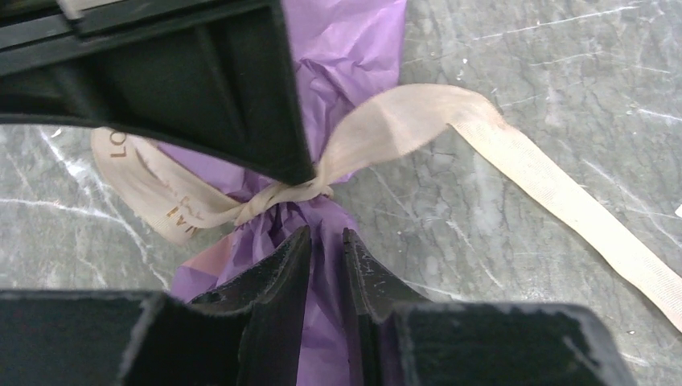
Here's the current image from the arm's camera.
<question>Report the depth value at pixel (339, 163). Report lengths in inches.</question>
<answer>7</answer>
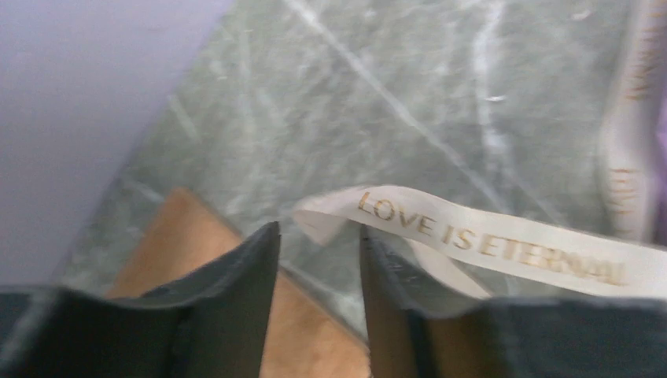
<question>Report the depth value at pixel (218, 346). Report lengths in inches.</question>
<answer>3</answer>
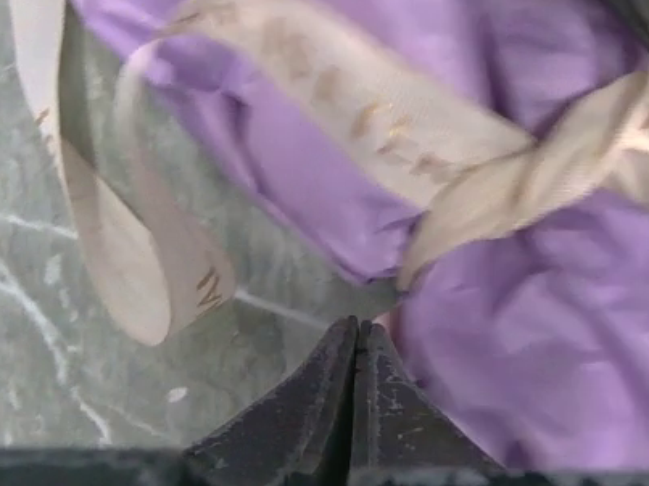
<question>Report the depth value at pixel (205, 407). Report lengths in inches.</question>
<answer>8</answer>
